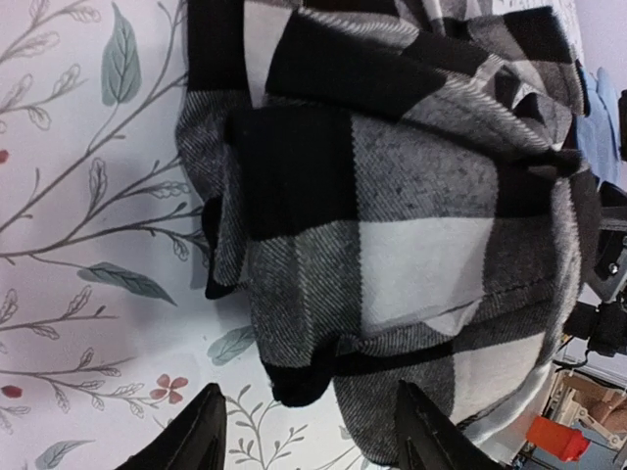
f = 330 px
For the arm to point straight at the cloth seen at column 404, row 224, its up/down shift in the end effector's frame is 0.054 meters up.
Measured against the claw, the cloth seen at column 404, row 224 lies right.
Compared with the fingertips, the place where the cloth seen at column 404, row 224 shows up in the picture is higher.
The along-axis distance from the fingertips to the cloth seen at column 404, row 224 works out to 0.010 meters.
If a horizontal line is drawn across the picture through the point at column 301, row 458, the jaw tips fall above it.
